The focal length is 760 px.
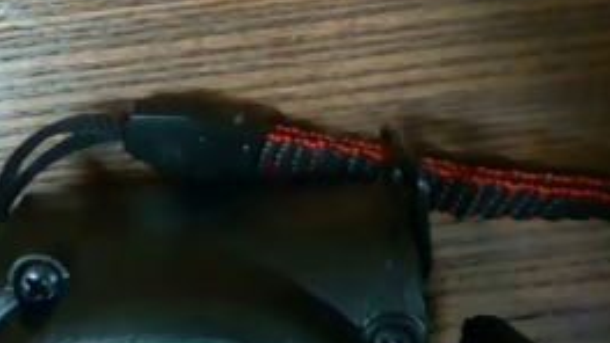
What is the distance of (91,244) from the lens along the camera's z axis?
7.6 centimetres

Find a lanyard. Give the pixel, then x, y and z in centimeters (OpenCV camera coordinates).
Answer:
(590, 205), at (3.6, 0.4, 10.3)

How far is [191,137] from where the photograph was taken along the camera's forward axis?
0.092 metres

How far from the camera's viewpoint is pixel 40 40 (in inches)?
3.55

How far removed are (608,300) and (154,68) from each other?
0.226 feet

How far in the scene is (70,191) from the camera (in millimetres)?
95

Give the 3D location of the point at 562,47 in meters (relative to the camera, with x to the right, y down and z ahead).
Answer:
(0.032, -0.016, 0.098)

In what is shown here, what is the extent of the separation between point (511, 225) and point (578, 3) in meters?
0.030

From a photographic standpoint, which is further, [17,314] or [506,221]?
[506,221]

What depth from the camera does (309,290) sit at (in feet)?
0.250

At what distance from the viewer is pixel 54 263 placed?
0.244ft

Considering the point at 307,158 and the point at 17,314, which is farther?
the point at 307,158

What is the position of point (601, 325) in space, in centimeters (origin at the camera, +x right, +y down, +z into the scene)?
(4.0, 2.1, 11.1)

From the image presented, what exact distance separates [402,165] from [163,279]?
0.123 ft

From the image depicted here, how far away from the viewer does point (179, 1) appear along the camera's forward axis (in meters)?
0.091

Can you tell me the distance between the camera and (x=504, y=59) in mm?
98

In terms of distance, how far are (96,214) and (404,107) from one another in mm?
41
